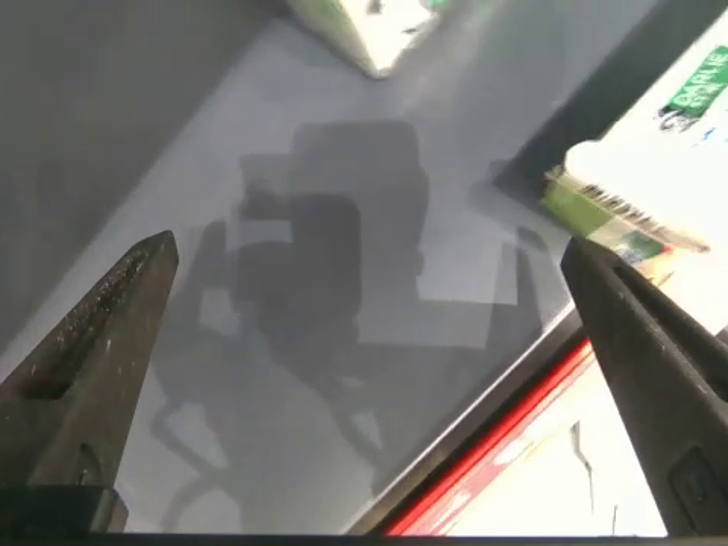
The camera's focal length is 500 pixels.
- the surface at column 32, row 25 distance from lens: 21.8 cm
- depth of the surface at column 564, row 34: 16.3 cm
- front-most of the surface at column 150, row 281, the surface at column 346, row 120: the surface at column 150, row 281
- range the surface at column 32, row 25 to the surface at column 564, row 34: 22.8 cm
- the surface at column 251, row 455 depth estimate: 17.2 cm
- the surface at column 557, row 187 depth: 14.3 cm
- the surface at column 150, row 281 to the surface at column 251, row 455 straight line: 8.8 cm
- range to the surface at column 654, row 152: 12.4 cm
